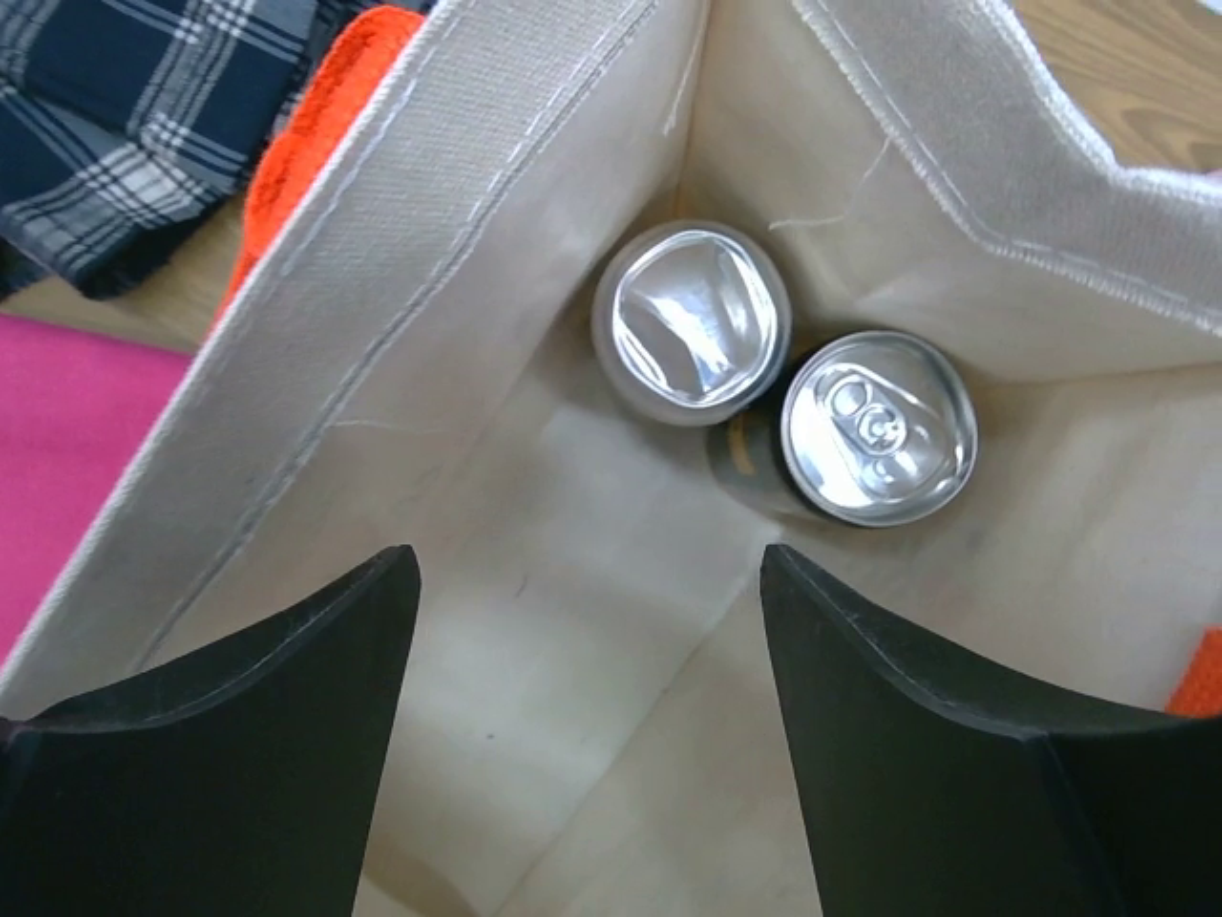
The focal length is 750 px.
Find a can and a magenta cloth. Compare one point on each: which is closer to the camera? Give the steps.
Can: at (867, 438), depth ~ 20.6 cm
Magenta cloth: at (83, 396), depth ~ 31.5 cm
Comparison: 20.6 < 31.5
Answer: can
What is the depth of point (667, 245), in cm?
20.3
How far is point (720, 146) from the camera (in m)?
0.188
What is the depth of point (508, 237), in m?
0.139
